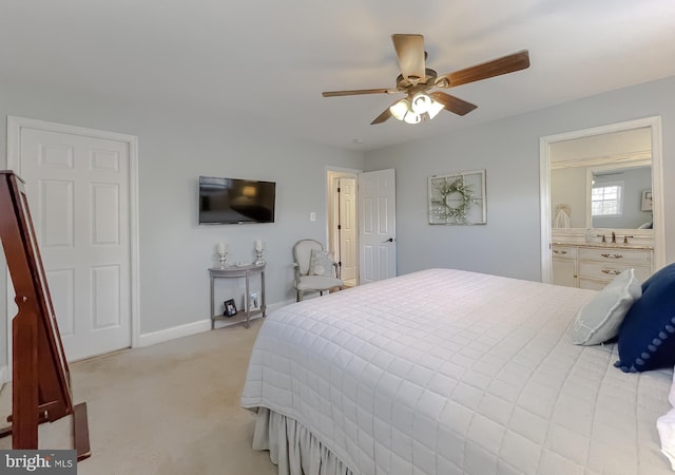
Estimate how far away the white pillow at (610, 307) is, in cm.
120.1
